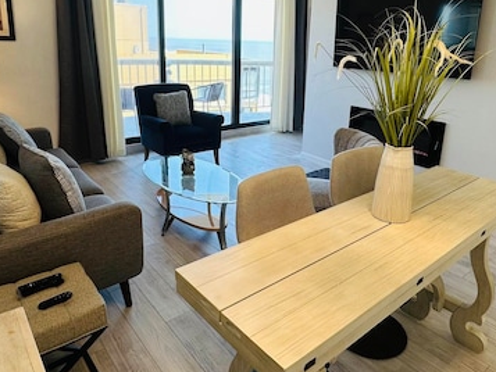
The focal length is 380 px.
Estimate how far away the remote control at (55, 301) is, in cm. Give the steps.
Edges: (37, 307), (72, 293)
Physical size across the view ≈ 14.5 cm
Apparent size = √((72 − 37)² + (307 − 293)²) = 38 px
Distance = focal length × physical size ÷ apparent size = 380 × 14.5 ÷ 38 = 145.0 cm
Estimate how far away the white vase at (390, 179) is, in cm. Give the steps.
Edges: (398, 147), (391, 223)
Physical size across the view ≈ 29.2 cm
Apparent size = √((398 − 391)² + (223 − 147)²) = 76 px
Distance = focal length × physical size ÷ apparent size = 380 × 29.2 ÷ 76 = 146.0 cm
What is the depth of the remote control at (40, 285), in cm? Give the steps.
Edges: (16, 293), (63, 277)
Physical size across the view ≈ 19.8 cm
Apparent size = √((63 − 16)² + (293 − 277)²) = 50 px
Distance = focal length × physical size ÷ apparent size = 380 × 19.8 ÷ 50 = 150.5 cm
